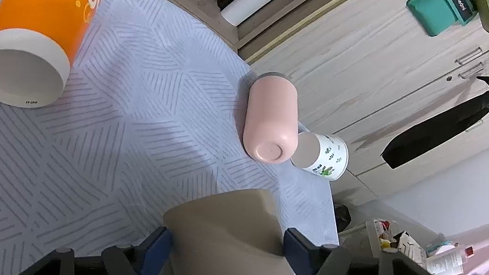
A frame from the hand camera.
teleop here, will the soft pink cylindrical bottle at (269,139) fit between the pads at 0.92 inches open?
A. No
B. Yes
A.
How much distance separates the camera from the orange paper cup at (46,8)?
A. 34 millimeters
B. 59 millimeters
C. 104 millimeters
C.
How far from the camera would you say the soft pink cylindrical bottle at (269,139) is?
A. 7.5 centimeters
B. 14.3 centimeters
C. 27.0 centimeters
C.
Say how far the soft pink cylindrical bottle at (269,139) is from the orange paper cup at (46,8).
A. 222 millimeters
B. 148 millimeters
A.
